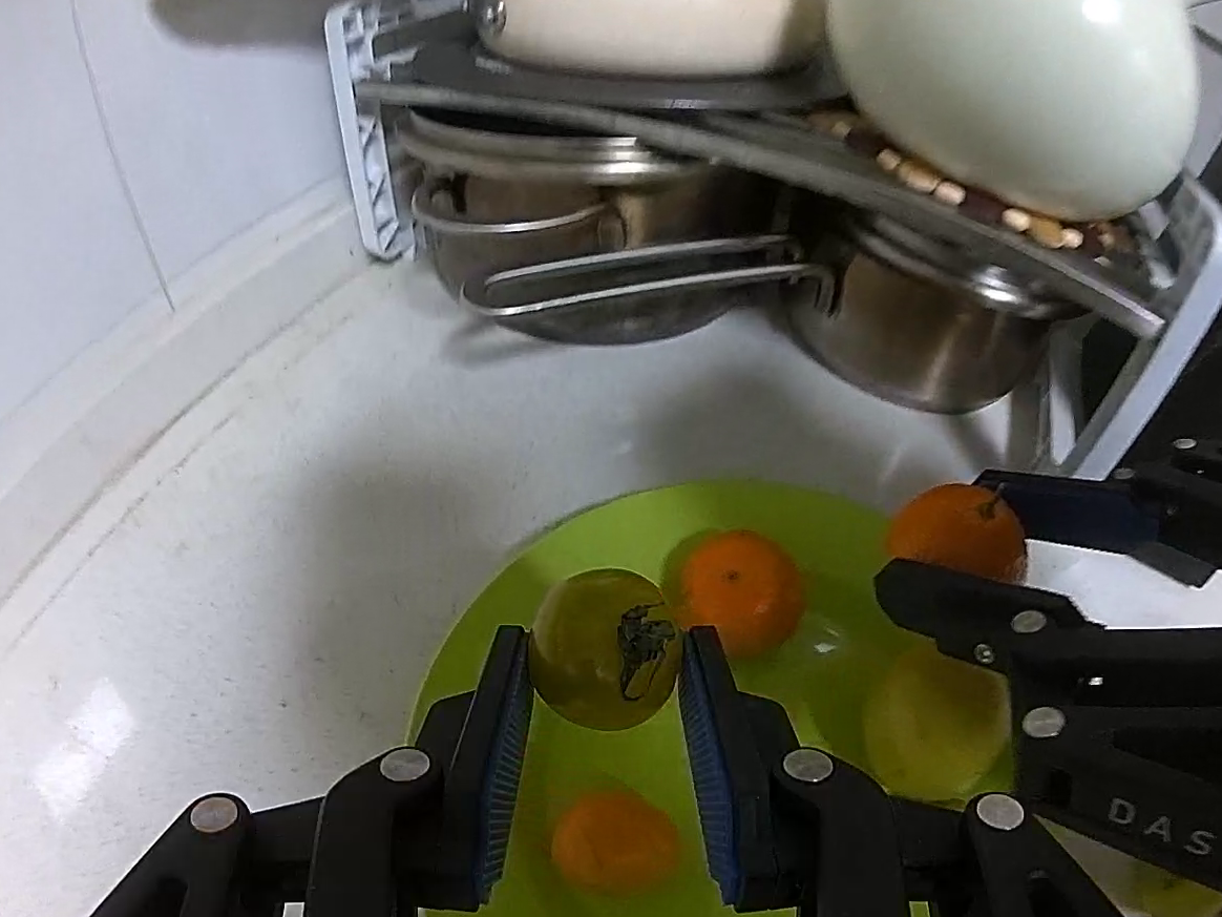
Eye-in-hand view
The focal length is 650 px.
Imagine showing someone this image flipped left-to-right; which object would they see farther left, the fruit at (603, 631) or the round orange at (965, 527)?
the round orange
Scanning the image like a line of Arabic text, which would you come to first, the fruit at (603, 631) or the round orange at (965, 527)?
the round orange
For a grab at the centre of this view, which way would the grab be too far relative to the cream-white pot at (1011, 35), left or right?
left
